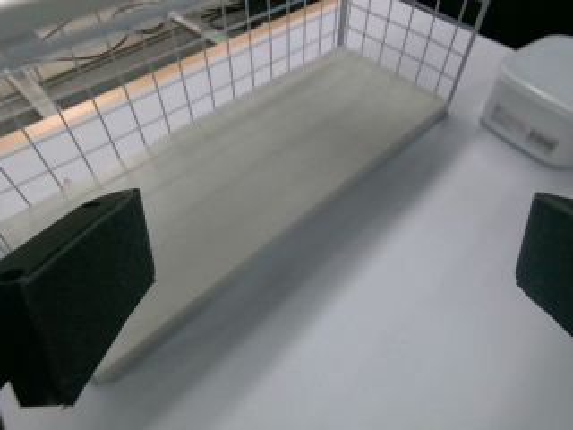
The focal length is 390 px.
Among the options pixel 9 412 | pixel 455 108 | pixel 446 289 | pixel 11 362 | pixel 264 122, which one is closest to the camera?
pixel 11 362

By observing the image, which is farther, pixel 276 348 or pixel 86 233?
pixel 276 348

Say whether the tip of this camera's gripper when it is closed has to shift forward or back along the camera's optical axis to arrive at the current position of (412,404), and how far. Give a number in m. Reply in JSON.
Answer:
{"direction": "forward", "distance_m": 0.120}

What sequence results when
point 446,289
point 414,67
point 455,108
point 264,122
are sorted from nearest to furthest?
point 446,289 < point 264,122 < point 455,108 < point 414,67

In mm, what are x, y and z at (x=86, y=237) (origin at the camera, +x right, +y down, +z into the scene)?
(-36, 4, 72)

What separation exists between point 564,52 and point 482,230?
0.674 ft

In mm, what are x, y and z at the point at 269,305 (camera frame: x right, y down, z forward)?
(-11, 63, 272)

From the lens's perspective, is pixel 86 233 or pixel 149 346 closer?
pixel 86 233

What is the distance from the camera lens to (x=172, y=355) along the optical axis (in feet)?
0.823

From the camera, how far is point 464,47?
0.493 metres

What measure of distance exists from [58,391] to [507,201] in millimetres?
357

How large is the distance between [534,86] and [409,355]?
0.258 metres

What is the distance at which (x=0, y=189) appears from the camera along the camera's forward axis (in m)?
0.335

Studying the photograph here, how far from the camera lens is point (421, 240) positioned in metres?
0.306

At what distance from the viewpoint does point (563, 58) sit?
0.353m

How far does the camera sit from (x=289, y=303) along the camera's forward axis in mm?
273

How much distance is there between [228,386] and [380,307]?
0.114 meters

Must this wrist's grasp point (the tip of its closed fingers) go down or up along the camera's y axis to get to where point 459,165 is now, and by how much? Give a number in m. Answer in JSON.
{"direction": "up", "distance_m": 0.049}

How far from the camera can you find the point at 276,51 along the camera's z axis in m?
0.474

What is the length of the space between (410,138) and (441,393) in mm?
232

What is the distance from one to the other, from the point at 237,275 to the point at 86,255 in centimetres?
20.6

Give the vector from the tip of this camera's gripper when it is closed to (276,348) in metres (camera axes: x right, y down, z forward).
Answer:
(-0.022, 0.085, 0.143)

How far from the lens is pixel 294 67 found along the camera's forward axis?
0.430 meters

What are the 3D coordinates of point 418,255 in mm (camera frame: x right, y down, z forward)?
(103, 31, 297)

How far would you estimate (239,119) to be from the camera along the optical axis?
0.372m

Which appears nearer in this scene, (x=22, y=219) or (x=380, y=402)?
(x=380, y=402)

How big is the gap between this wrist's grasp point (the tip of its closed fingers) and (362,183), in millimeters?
241
